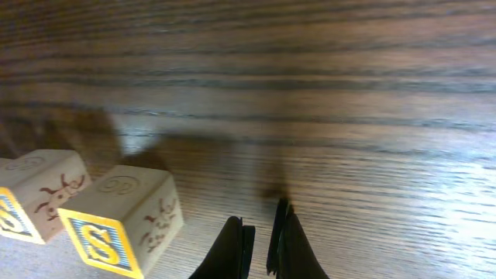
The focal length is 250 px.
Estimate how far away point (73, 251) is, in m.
0.175
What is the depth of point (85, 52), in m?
0.097
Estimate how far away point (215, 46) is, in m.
0.080
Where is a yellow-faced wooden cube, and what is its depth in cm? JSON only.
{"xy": [121, 217], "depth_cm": 8.4}
